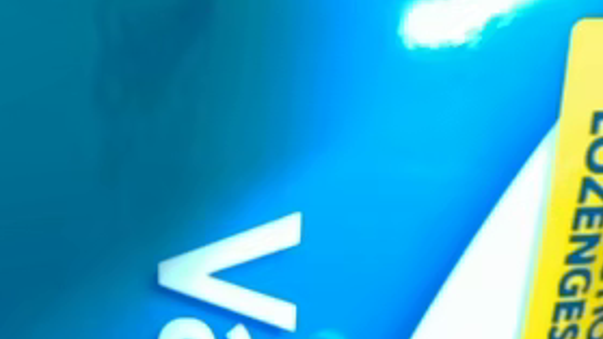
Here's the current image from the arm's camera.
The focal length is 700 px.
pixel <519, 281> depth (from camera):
7 cm
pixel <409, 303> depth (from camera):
6 cm
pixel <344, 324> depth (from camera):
6 cm
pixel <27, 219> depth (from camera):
6 cm
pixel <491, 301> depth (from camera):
7 cm
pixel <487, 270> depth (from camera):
6 cm
